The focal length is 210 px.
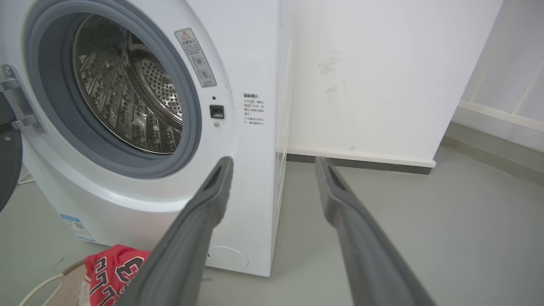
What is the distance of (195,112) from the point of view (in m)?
0.345

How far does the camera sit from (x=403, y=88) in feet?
2.600

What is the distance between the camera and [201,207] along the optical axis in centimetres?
7.9

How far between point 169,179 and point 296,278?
0.435 m

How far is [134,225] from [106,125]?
0.261 meters

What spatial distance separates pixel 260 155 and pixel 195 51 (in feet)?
0.592

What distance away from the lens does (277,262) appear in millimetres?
618

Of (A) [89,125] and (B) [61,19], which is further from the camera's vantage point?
(A) [89,125]

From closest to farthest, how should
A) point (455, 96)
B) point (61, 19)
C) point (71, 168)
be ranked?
point (61, 19) → point (71, 168) → point (455, 96)

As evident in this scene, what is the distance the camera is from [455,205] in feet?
2.618

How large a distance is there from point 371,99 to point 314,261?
640mm

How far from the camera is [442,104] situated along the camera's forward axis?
0.795 m

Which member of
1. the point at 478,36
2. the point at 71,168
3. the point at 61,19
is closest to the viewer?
the point at 61,19

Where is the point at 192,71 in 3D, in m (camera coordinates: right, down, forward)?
(-0.116, -0.118, 0.312)

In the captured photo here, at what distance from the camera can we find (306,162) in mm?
1050

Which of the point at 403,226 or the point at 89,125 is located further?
the point at 403,226

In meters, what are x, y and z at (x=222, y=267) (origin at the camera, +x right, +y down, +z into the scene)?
(-0.130, 0.322, 0.567)

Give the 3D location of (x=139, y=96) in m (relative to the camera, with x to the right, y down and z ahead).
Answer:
(-0.445, -0.181, 0.703)

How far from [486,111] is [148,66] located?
167.3cm

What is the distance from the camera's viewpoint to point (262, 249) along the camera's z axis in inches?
19.32

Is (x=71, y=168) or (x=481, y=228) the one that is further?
(x=481, y=228)

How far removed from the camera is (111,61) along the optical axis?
2.015 feet

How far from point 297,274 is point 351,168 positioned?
582mm
